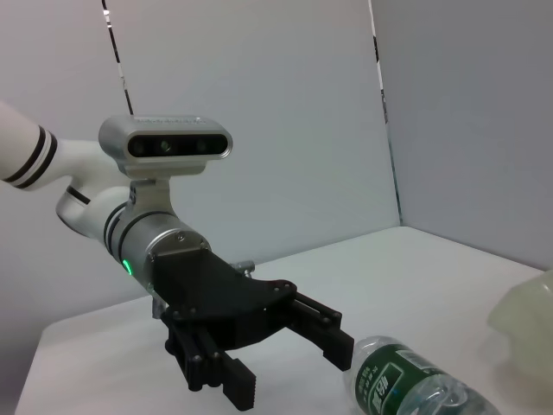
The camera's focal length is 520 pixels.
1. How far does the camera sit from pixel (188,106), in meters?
0.799 meters
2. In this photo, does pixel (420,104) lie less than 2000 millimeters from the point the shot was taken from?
yes
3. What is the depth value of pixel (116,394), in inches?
20.7 inches
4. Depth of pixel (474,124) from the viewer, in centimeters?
67.8 centimeters
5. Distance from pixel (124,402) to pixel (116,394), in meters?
0.023 meters
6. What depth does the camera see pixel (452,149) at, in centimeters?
73.6 centimeters
